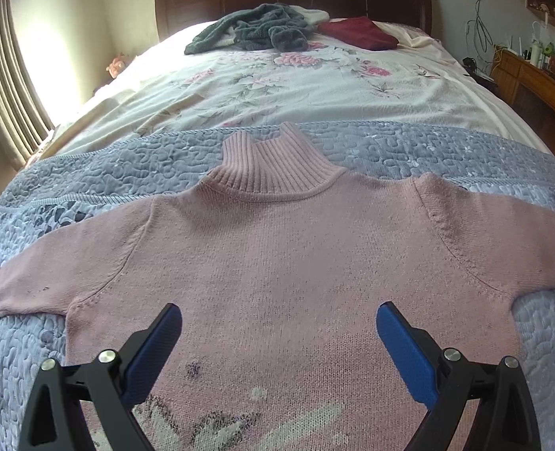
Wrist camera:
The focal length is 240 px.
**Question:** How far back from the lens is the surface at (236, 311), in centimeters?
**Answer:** 20 cm.

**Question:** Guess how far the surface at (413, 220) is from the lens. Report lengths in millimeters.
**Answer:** 240 mm.

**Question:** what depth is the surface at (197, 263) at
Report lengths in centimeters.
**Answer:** 24 cm.

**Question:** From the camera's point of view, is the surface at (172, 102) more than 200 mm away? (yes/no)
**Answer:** Yes.

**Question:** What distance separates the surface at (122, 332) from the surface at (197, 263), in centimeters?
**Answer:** 11 cm.

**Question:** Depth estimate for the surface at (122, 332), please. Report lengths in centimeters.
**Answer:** 18 cm.

